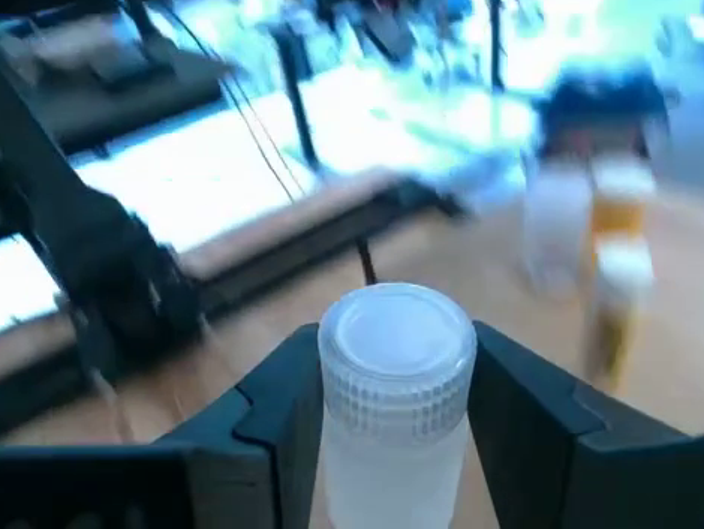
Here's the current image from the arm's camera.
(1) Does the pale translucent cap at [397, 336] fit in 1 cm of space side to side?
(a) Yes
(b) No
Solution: (b)
